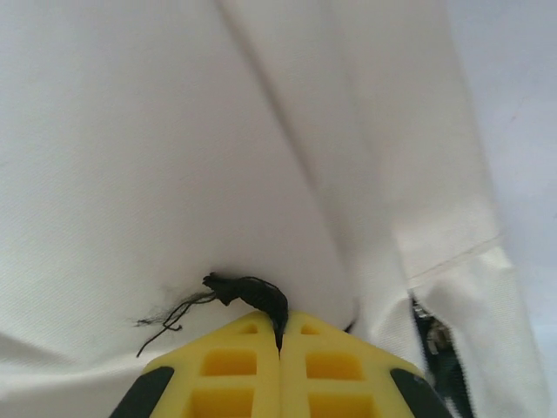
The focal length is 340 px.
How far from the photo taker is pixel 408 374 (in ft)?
0.201

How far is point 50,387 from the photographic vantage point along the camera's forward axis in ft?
0.423

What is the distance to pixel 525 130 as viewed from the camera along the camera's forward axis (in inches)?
7.55

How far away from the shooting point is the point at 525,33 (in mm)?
187

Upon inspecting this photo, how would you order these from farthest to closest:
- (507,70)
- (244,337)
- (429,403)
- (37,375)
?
1. (507,70)
2. (37,375)
3. (244,337)
4. (429,403)

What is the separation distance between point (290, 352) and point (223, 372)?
0.015m

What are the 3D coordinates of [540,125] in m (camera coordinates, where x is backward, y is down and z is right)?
(-0.192, -0.046, 0.151)

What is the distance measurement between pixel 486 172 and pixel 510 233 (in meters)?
0.039

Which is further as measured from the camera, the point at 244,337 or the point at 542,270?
the point at 542,270

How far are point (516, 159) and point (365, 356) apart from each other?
18.3 centimetres

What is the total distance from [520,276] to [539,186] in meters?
0.053

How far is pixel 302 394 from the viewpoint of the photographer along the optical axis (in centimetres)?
5.6

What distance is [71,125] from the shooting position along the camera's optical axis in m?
0.117

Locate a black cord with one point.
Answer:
(248, 292)

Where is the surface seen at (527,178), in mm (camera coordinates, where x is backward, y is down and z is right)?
(-194, -16, 145)

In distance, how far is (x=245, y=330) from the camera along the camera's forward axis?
0.263 feet

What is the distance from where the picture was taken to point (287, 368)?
64 mm

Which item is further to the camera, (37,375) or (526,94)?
(526,94)
